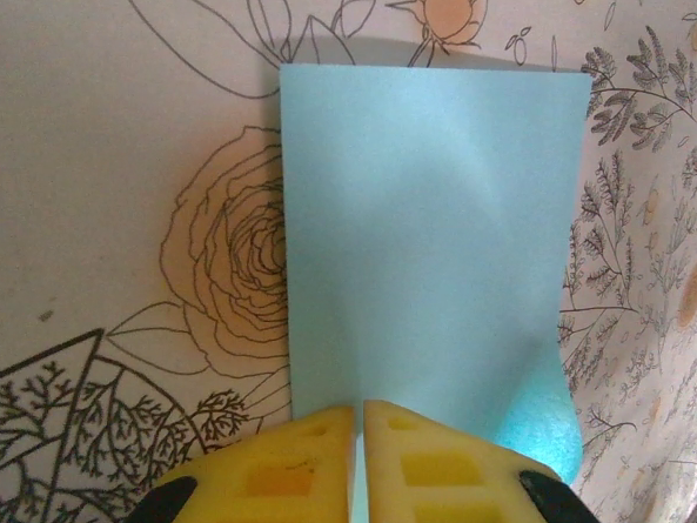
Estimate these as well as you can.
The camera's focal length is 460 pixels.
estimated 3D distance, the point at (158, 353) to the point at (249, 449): 0.021 m
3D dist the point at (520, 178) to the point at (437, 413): 0.059 m
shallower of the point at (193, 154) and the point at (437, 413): the point at (193, 154)
